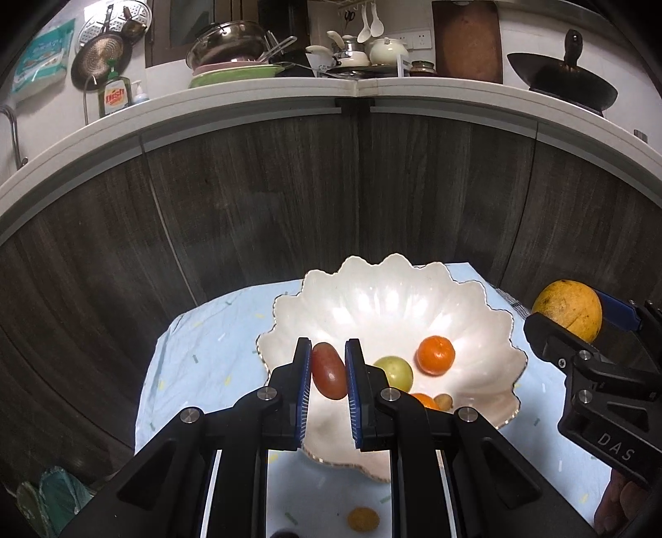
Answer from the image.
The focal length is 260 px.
### Who's farther from the camera here, the small red fruit at x=329, y=375 or the tangerine at x=435, y=355?
tangerine

### Depth ordering question: the shell-shaped bowl at x=476, y=327 in front of the shell bowl at x=397, y=290 relative to the camera?
Yep

### Find the distance between the green fruit at x=395, y=373 and the camera. I need it in centimeters. Leave out the unit.
23.0

### Check whether the distance from the camera to the spot at x=513, y=416 is below 7 centimetres.
Nope

